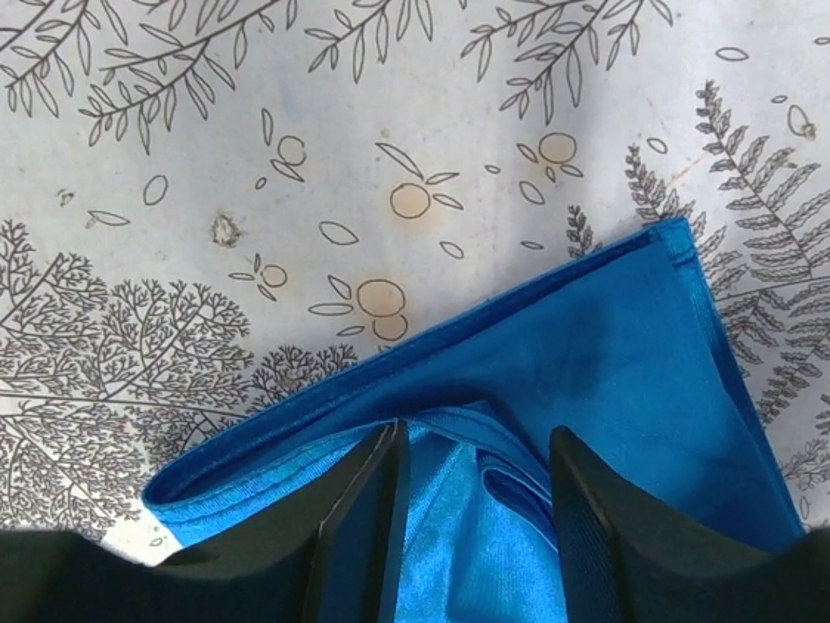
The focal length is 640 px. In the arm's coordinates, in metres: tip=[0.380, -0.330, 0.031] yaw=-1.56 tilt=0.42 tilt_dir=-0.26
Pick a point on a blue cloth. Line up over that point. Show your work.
Blue cloth: at (592, 353)
Going straight down, the gripper lands at: (472, 417)
Offset right in the image ≈ 0.030 m
Offset up in the image ≈ 0.015 m
Image right, in the arm's axes = (cos(yaw), sin(yaw)) = (cos(-1.56), sin(-1.56)) = (0.011, -1.000)
Image up, in the arm's axes = (-sin(yaw), cos(yaw)) = (1.000, 0.011)
Move = offset right × image right + offset up × image up = 0.030 × (0.011, -1.000) + 0.015 × (1.000, 0.011) = (0.015, -0.030) m
Goal = tip + move = (0.380, -0.330) + (0.015, -0.030) = (0.395, -0.360) m
Distance to move = √(0.015² + (-0.030)²) = 0.034 m
Lined up before moving (within 0.02 m)? 0.034 ≥ 0.02, so no
